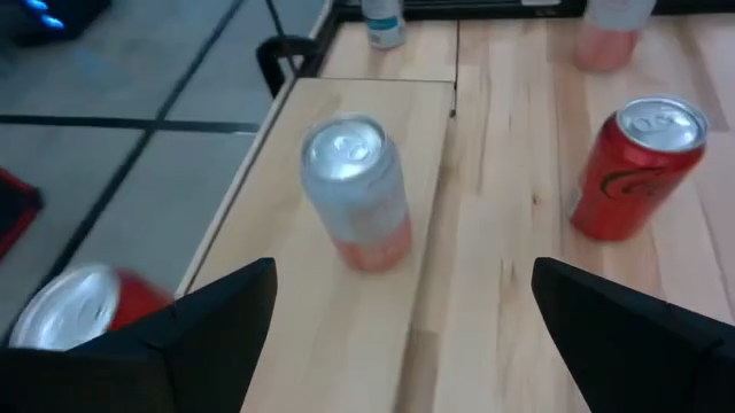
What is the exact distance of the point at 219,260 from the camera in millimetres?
333

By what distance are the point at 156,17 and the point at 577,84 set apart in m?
2.953

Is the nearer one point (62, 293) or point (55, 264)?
point (62, 293)

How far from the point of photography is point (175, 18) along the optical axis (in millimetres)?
2478

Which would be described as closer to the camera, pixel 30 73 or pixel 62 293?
pixel 62 293

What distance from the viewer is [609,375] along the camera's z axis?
77 millimetres

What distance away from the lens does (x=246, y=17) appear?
2343 millimetres

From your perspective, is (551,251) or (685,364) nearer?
(685,364)

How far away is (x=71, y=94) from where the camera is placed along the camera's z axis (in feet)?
6.912

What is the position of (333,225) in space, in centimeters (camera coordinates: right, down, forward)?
(-2.6, 1.1, 25.8)

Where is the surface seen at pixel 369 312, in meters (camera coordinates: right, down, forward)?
(-0.002, 0.080, 0.288)

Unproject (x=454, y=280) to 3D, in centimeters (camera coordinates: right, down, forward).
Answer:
(7.6, 6.4, 33.9)

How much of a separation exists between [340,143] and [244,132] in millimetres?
1610

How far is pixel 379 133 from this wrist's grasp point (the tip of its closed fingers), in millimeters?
140

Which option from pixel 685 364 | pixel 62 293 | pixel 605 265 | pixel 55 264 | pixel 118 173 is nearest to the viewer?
pixel 685 364

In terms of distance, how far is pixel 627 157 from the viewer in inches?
10.26

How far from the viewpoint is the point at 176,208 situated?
1493mm

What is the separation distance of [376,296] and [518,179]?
0.663 feet

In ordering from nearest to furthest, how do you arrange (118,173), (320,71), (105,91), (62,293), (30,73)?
(62,293)
(320,71)
(118,173)
(105,91)
(30,73)

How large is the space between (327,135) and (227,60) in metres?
2.158

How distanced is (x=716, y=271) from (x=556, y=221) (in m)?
0.126

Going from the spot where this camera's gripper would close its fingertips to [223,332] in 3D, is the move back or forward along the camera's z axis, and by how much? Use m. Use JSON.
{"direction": "back", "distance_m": 0.034}

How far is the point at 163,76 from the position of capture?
2079 millimetres

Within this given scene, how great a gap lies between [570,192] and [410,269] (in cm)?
18.9

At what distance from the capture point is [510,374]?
28.9cm

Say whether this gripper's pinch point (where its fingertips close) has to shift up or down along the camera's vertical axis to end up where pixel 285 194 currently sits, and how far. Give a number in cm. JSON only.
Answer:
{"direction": "up", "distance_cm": 3.4}

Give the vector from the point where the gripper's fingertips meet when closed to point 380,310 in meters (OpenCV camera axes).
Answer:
(-0.003, 0.059, 0.178)
